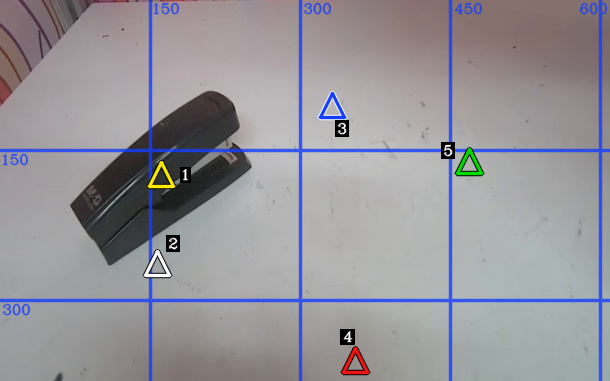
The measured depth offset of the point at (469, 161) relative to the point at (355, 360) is eight centimetres.
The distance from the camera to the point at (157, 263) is nineteen centimetres.
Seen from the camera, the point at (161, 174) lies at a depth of eighteen centimetres.
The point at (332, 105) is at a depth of twenty-eight centimetres.
